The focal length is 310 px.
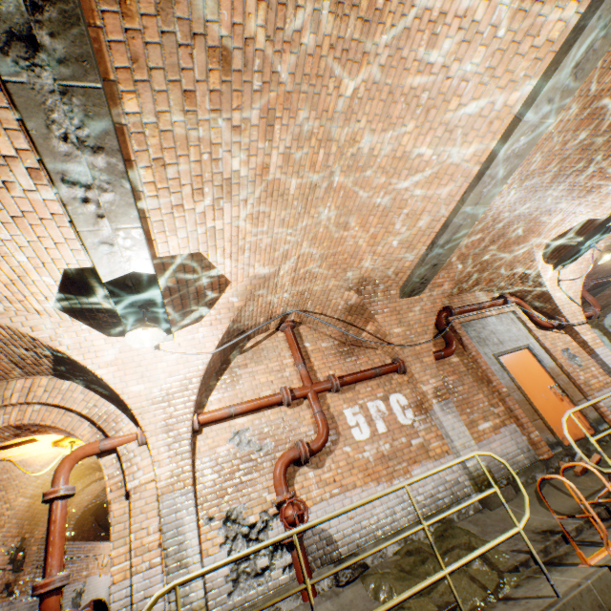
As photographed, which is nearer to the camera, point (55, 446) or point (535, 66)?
point (535, 66)

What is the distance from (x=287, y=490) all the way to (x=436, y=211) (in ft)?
16.4

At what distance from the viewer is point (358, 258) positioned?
5.53 m

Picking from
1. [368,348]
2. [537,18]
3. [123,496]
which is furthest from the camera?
[368,348]

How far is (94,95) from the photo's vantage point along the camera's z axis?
7.30ft

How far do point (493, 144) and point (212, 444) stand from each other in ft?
20.1

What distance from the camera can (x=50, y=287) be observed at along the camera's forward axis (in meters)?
3.75

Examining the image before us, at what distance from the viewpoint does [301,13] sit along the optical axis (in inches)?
102

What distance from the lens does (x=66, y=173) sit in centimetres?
256

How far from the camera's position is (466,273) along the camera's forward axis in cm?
765

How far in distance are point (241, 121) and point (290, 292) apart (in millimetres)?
3217

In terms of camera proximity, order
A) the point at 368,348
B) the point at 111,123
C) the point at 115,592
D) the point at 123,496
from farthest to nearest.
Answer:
1. the point at 368,348
2. the point at 123,496
3. the point at 115,592
4. the point at 111,123

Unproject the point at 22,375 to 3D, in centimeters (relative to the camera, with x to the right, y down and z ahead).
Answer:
(-478, 118, 516)

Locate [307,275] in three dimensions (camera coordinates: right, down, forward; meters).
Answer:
(0.04, -0.55, 5.57)

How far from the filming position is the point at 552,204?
6.40 m

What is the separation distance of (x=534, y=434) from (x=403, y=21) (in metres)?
7.26

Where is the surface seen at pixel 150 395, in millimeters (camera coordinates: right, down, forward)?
(-2482, 1443, 4887)

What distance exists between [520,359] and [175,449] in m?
7.83

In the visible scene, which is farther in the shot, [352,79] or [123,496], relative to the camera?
[123,496]

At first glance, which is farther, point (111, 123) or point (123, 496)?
point (123, 496)

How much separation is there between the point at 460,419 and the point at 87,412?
6710 millimetres

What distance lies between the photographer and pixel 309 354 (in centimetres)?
651

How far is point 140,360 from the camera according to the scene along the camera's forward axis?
15.9ft
